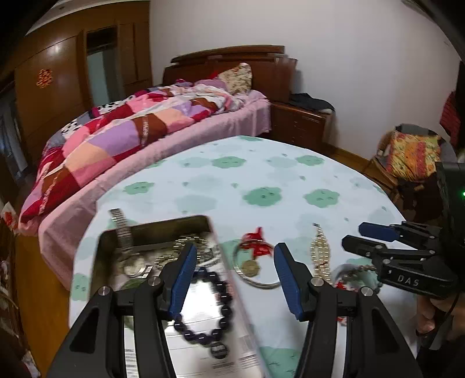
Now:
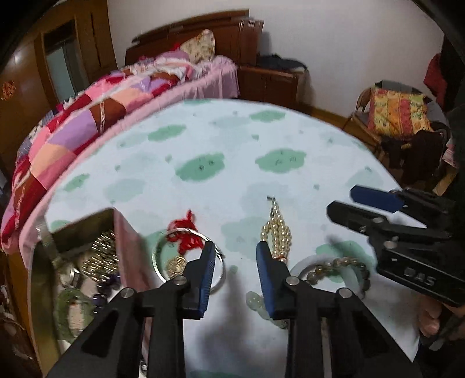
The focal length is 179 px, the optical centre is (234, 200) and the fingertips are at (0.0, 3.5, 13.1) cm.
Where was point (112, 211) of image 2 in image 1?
[205, 218]
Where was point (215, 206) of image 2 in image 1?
[277, 226]
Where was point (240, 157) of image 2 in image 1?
[292, 192]
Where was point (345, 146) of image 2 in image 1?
[367, 189]
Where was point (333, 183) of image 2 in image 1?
[357, 218]
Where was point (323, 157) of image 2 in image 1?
[351, 197]
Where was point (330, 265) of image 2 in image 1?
[356, 269]
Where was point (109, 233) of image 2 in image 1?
[192, 237]
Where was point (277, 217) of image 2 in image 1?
[321, 237]
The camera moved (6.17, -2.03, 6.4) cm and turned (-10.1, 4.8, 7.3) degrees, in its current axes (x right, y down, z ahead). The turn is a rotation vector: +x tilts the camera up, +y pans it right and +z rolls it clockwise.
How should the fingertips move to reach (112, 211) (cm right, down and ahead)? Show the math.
Same point in image 1: (205, 218)
Lens distortion: too large to triangulate
Depth by eye ≈ 14.1 cm
Right of the camera ≈ -11.6 cm
Down from the camera ≈ 1.1 cm
From the fingertips = (right, down, depth) - fingertips = (-11.6, 1.1, 14.1) - (0.0, 3.5, 13.1) = (-11.6, -2.4, 1.0) cm
If I closed now, would that point be between the fingertips? no
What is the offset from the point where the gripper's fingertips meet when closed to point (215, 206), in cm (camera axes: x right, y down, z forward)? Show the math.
Same point in image 1: (277, 226)
Lens distortion: small
With the camera's turn undone = (277, 226) rotated by (10.1, -4.8, -7.3) degrees = (262, 190)
Disparity in x = 262 - 215 = 47 px
Pixels from centre = 262 - 234 = 28 px
Depth = (focal length · move right - pixels from centre · move ahead) / disparity = (179 · 6.17 - 28 · 6.4) / 47 = (1104.43 - 179.2) / 47 = 925.23 / 47 = 19.7 cm
Right of the camera = (x - centre x) · depth / focal length = (215 - 234) · 19.7 / 179 = -2.1 cm
Down from the camera = (y - centre y) · depth / focal length = (206 - 200) · 19.7 / 179 = 0.7 cm
From the fingertips = (right, down, depth) - fingertips = (-2.1, 0.7, 19.7) - (0.0, 3.5, 13.1) = (-2.1, -2.8, 6.6) cm
If I closed now, would that point be between the fingertips? no
